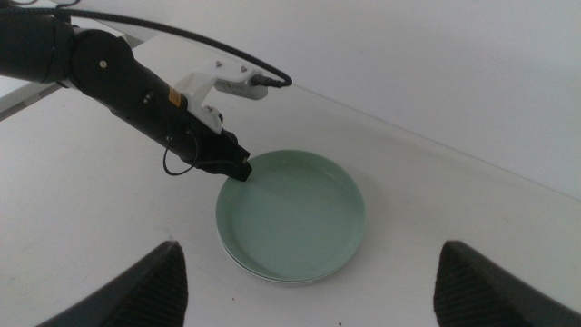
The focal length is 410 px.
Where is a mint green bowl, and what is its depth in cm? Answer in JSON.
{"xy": [291, 213], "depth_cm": 54.9}
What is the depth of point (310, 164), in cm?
60.2
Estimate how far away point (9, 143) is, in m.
0.622
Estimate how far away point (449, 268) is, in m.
0.109
